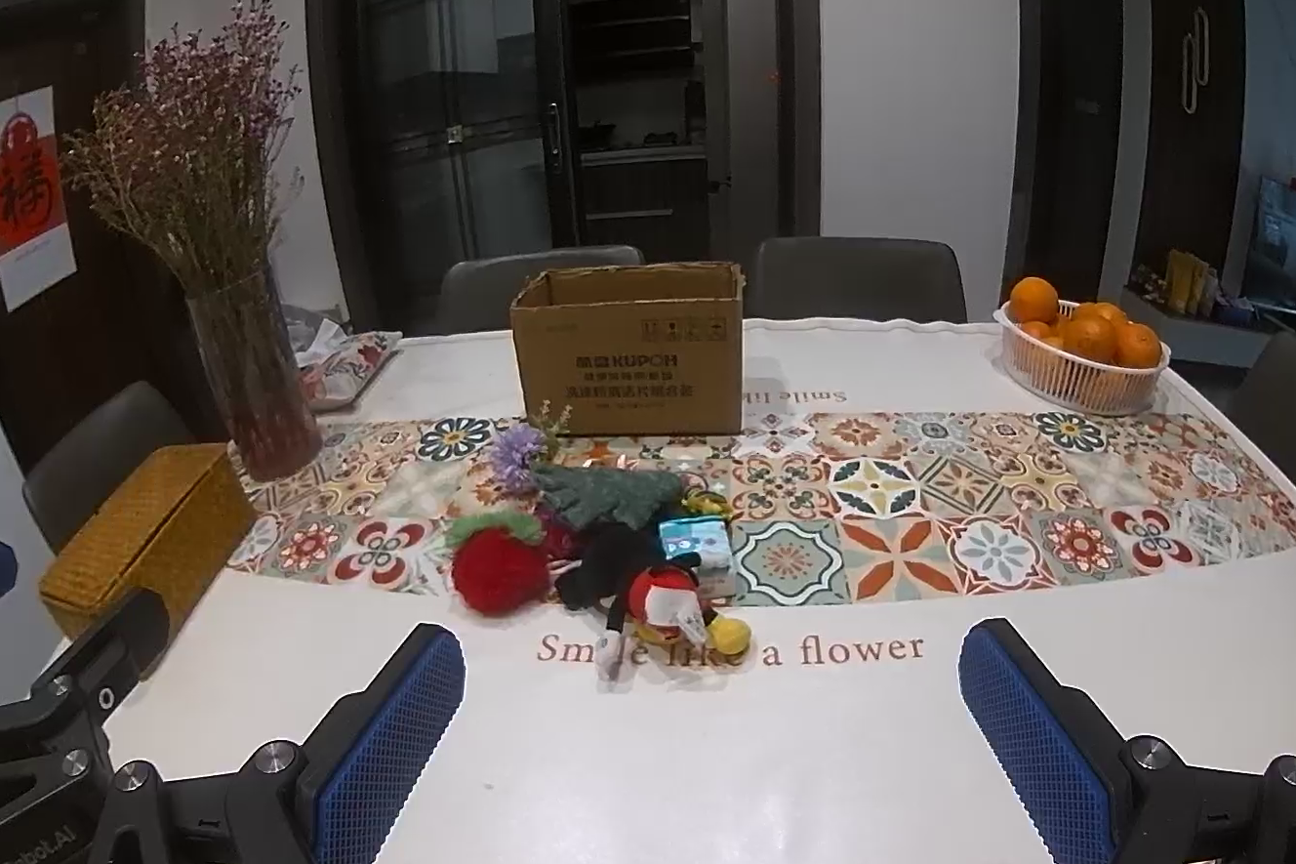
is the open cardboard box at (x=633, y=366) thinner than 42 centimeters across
yes
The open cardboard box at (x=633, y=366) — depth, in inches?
~23.5 inches
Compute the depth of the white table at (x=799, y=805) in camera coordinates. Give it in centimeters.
~30.6 centimeters
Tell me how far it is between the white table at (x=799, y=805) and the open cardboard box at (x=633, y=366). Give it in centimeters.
~43.3 centimeters
